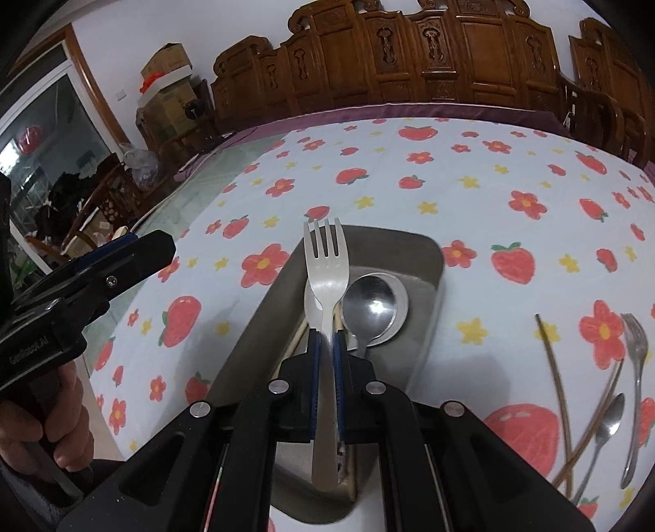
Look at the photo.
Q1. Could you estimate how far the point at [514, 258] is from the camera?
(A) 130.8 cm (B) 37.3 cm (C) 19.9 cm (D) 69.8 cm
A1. (C) 19.9 cm

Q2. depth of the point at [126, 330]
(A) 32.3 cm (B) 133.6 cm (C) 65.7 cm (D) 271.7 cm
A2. (A) 32.3 cm

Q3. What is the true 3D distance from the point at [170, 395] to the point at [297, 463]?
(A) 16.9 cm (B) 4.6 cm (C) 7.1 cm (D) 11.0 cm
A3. (A) 16.9 cm

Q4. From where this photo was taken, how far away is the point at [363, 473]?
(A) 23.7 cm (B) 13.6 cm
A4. (B) 13.6 cm

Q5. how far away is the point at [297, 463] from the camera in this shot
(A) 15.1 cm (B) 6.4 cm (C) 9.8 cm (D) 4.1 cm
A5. (A) 15.1 cm

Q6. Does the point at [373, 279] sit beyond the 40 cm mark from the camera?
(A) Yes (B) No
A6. (B) No

